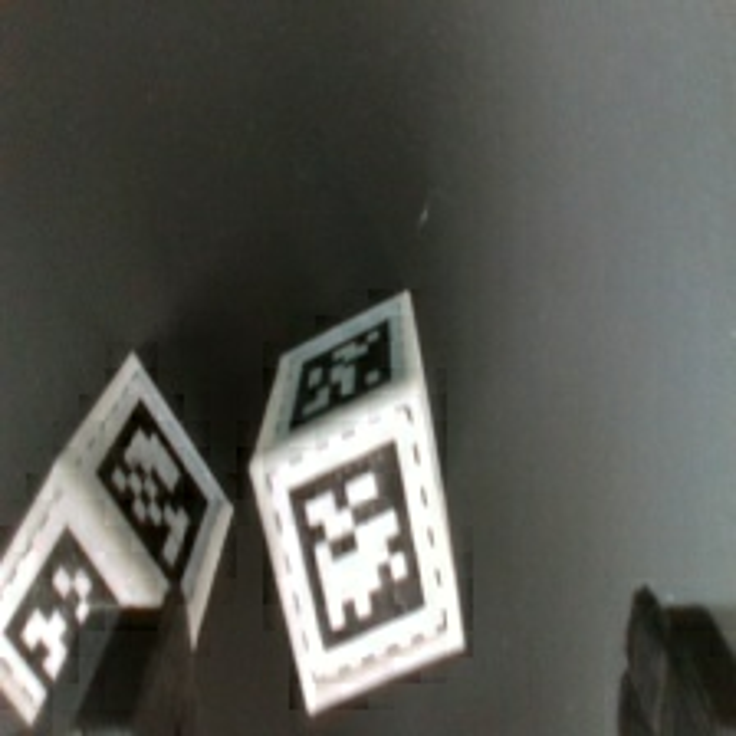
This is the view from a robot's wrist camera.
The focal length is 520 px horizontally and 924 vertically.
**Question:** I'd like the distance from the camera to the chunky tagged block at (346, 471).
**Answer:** 91 millimeters

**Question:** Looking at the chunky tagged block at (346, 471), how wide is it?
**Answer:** 31 millimeters

